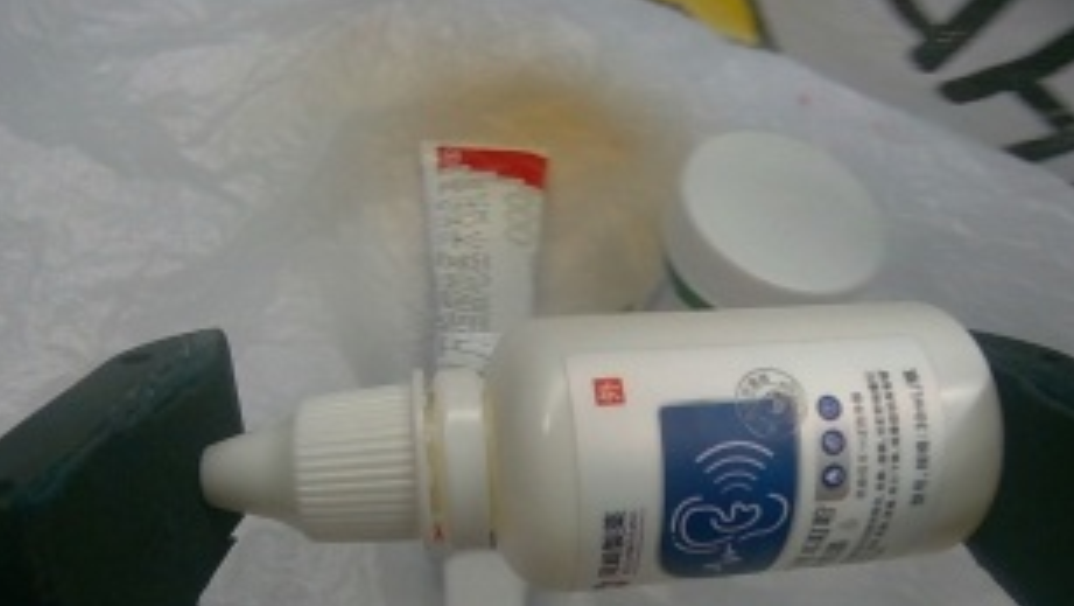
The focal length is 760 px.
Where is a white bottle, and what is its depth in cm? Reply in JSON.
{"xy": [708, 443], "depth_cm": 7.1}
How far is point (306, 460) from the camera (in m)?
0.075
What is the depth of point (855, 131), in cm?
24.1
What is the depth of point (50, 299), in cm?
15.1
